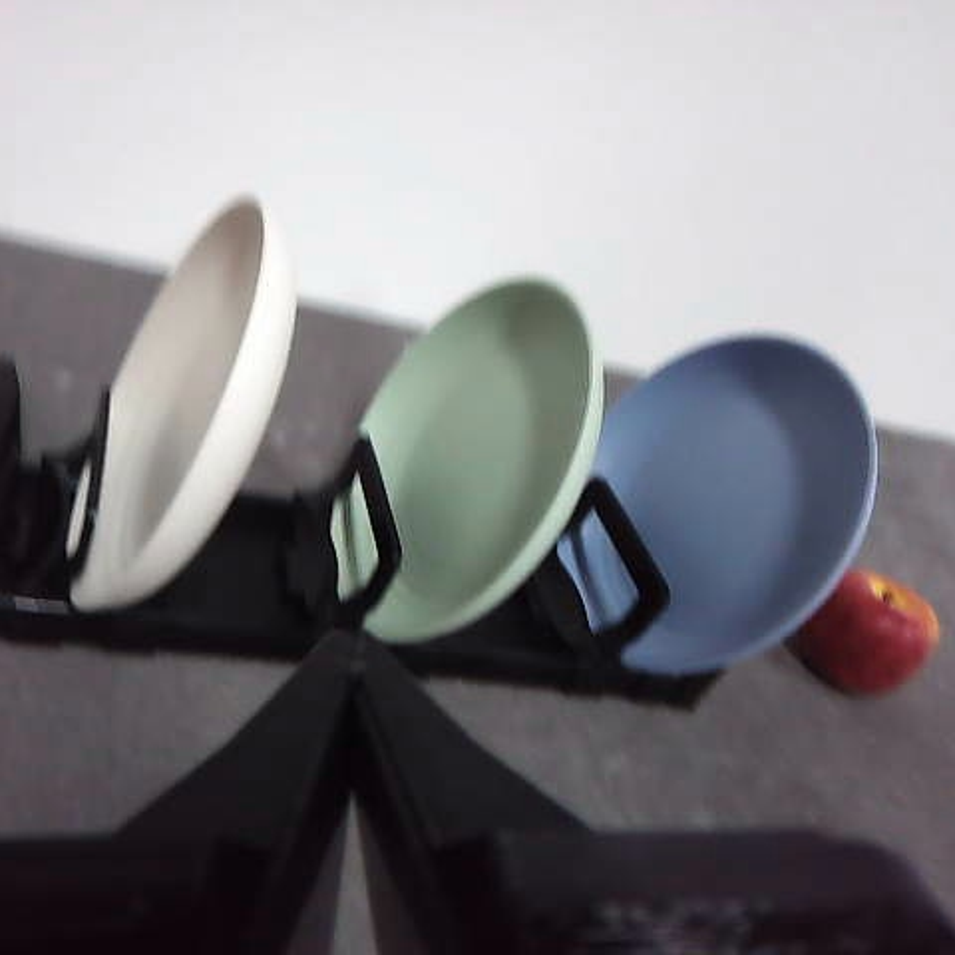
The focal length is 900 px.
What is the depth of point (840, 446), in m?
0.456
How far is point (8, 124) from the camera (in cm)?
66.5
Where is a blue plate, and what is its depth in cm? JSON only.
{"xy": [733, 500], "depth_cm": 50.5}
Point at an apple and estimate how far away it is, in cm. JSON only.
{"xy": [872, 633], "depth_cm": 54.4}
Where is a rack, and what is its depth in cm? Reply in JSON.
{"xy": [257, 585], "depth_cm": 48.2}
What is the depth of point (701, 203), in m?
0.781
